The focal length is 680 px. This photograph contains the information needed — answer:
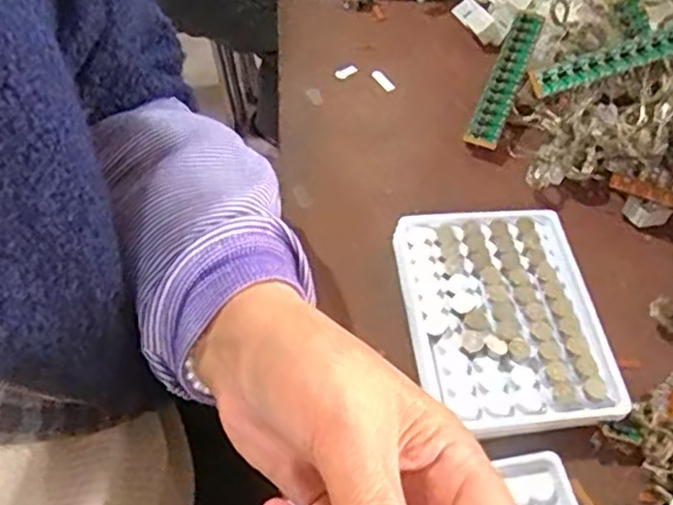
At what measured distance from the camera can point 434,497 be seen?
0.232 m

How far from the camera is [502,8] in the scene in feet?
1.760

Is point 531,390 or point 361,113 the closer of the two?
point 531,390

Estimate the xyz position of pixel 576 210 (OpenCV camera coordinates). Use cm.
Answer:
(15.5, -2.7, 42.7)

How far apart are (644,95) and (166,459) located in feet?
1.242

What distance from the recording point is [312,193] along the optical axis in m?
0.433

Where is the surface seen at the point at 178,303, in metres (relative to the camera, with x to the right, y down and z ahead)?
(-0.065, 0.021, 0.283)

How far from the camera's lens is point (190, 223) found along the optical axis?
29.5 cm

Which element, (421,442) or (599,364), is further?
(599,364)

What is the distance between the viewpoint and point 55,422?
300 mm

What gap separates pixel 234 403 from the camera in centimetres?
26.2

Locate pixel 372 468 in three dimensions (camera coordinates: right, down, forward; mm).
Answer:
(11, 67, 208)

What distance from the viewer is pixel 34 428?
286 mm

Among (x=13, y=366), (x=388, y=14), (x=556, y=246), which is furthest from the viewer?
(x=388, y=14)

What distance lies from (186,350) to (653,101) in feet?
1.070

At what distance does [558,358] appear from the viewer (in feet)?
1.083

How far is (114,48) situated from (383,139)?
0.183 m

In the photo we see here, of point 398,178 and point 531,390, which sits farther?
point 398,178

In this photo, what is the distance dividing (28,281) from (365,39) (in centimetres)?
37.0

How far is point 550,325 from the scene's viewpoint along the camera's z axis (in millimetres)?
341

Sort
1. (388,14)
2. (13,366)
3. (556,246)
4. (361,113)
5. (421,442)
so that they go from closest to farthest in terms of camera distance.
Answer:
(421,442)
(13,366)
(556,246)
(361,113)
(388,14)

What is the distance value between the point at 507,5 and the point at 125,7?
0.307 meters

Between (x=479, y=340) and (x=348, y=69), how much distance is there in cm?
25.9
